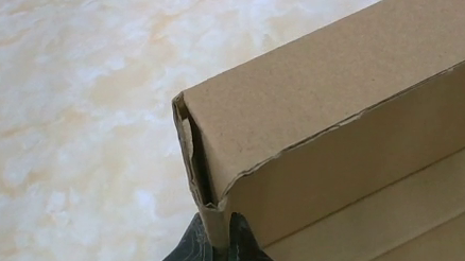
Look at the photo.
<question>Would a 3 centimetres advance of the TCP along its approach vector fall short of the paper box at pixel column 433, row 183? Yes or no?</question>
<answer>yes</answer>
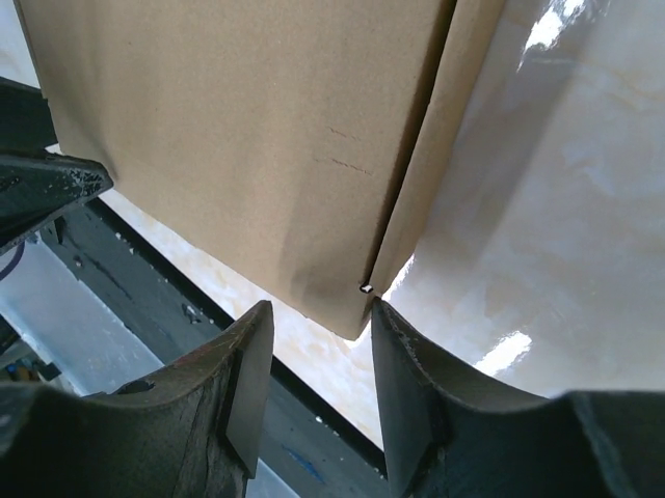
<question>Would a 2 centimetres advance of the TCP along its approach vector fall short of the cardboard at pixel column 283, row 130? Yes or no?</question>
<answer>yes</answer>
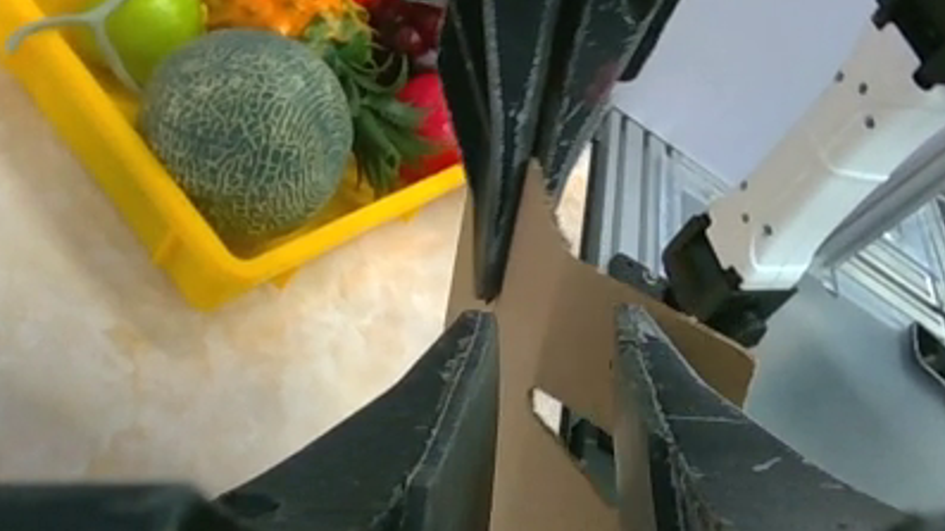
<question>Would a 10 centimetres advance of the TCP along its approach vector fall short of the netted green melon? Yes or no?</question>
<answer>yes</answer>
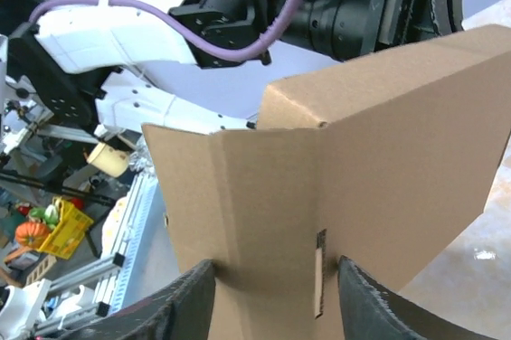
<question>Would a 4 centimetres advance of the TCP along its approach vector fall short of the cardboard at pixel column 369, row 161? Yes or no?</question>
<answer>no</answer>
